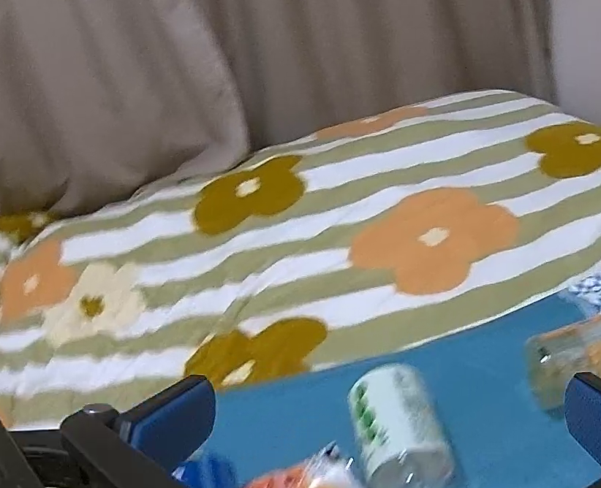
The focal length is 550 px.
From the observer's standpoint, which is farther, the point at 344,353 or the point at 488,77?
the point at 488,77

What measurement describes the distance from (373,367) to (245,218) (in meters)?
0.689

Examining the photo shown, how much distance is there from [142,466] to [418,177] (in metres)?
1.041

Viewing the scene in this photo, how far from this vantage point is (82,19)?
123.0 cm

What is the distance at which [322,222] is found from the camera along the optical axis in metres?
1.043

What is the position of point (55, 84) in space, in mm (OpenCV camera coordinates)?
(-669, -420, 1315)

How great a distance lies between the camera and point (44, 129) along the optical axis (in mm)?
1415

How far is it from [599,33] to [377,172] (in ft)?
2.069

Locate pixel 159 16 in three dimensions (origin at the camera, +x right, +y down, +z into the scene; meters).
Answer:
(-0.347, -0.530, 1.182)

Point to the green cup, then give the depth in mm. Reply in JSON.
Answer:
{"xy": [405, 429], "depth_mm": 353}

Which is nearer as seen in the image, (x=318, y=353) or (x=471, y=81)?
(x=318, y=353)

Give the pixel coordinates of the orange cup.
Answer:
(584, 359)

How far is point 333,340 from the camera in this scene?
0.794 meters

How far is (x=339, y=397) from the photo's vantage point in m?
0.470

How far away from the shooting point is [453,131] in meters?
1.188

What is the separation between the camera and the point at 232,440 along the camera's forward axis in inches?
18.39

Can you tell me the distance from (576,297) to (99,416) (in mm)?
486

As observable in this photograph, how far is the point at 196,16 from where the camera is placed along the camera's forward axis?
46.73 inches

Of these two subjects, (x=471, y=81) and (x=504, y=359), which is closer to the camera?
(x=504, y=359)
